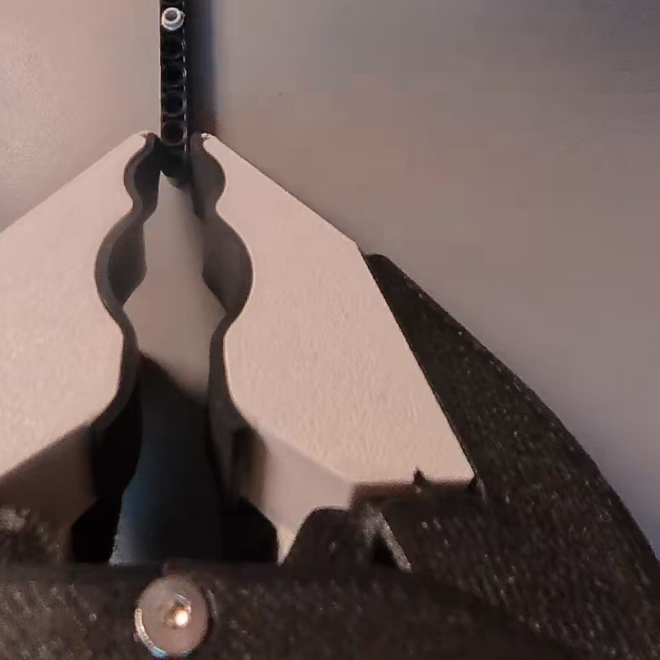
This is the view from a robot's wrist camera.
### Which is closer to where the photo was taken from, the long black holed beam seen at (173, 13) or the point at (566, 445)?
the point at (566, 445)

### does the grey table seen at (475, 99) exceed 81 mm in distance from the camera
yes

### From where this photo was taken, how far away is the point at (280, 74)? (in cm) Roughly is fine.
15 cm

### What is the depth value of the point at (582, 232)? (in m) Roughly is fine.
0.15 m

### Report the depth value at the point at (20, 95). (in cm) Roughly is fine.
14 cm

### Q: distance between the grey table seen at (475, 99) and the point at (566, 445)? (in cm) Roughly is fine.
10 cm

